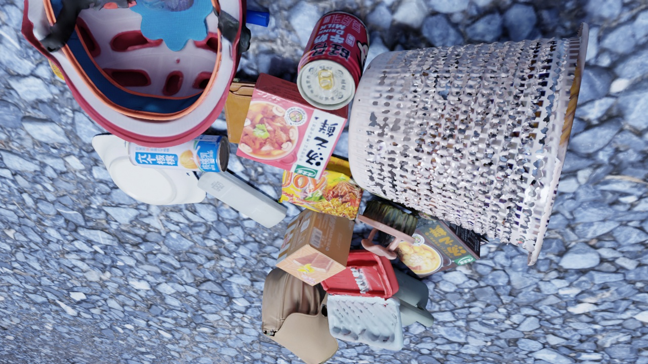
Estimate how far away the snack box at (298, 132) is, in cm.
57.8
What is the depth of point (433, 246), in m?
0.704
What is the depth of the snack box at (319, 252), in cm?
75.4
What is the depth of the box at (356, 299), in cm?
76.9
